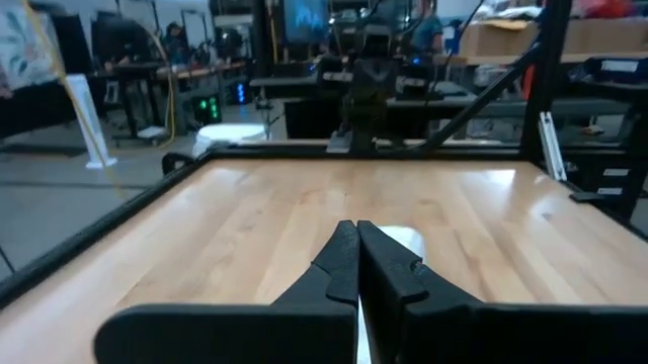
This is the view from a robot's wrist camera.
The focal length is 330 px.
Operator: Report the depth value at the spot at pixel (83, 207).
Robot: It's 234.4 cm away.
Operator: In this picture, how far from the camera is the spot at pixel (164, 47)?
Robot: Somewhere near 398.9 cm.
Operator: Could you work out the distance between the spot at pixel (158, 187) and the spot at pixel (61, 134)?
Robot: Straight line: 482.7 cm.
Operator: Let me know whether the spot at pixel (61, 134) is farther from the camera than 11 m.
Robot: Nope
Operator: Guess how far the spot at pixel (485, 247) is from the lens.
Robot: Looks like 40.7 cm.
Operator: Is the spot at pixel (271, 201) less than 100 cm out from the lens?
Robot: Yep
